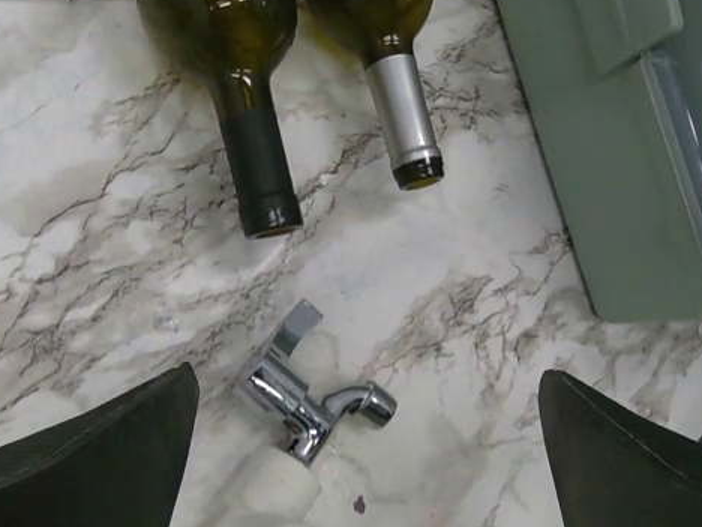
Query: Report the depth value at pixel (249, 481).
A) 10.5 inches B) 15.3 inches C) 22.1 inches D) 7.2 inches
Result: A) 10.5 inches
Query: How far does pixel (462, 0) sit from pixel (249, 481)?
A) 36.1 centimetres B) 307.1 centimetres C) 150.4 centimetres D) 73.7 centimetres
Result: A) 36.1 centimetres
